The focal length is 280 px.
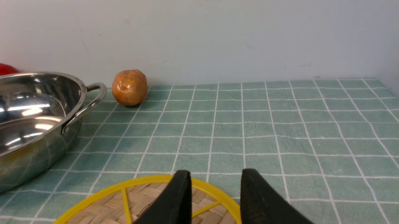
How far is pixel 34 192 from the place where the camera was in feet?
1.140

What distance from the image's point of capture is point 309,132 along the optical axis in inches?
15.39

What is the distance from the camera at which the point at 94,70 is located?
0.562 metres

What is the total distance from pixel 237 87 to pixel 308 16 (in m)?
0.169

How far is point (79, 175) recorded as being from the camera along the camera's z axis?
36.6 cm

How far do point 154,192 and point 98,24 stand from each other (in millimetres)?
343

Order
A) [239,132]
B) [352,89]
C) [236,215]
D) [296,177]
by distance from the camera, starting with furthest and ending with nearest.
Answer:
[352,89]
[239,132]
[296,177]
[236,215]

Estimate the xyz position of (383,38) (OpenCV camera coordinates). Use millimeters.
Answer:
(296, -131, 472)

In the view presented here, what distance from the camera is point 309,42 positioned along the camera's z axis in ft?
1.599

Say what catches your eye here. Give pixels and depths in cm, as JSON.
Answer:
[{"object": "blue tablecloth", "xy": [280, 131], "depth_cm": 40.2}, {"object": "lid", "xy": [124, 202], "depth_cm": 29.4}, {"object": "potato", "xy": [129, 87], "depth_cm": 47.6}, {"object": "steel pot", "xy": [37, 124], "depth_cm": 46.7}]

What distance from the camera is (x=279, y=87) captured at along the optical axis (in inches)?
20.42

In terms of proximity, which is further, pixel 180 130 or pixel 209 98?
pixel 209 98

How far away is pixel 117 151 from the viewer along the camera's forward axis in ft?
1.322

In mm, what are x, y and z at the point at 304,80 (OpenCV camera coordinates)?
(184, -68, 532)

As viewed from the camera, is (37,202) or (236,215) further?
(37,202)

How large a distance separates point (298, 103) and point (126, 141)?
28.0cm

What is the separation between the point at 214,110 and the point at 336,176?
217 mm

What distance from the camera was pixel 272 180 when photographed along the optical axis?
32.0 cm
